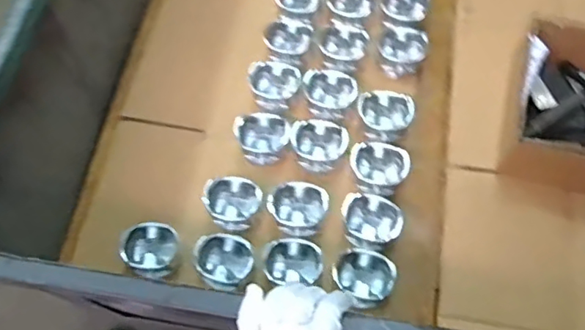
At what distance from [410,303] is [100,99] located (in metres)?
0.541

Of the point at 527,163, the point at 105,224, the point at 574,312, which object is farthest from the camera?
the point at 105,224

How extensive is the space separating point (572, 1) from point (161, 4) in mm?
677

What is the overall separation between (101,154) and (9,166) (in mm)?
211

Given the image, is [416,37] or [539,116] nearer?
[539,116]

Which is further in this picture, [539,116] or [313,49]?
[313,49]

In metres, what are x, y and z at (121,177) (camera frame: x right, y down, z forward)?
(-0.258, 0.019, 0.811)

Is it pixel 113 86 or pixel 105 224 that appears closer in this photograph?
pixel 105 224

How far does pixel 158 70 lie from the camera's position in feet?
2.851

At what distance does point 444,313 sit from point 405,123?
0.892ft

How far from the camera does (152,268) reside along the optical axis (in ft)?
2.340

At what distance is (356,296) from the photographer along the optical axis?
667 mm

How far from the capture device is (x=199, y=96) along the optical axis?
85.0cm

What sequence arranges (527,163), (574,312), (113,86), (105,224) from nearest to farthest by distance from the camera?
(574,312) → (527,163) → (105,224) → (113,86)

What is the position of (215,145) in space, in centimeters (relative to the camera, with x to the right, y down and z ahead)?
(-11.7, -3.0, 82.3)

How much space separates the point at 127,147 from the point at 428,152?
0.455 meters

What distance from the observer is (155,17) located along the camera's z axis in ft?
3.001

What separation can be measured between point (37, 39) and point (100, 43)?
0.150 metres

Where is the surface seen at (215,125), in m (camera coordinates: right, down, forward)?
(-0.120, -0.062, 0.835)

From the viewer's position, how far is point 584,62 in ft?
2.372

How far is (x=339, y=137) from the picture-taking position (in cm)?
77.1

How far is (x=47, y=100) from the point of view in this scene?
68.2 cm

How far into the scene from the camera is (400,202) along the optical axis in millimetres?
751
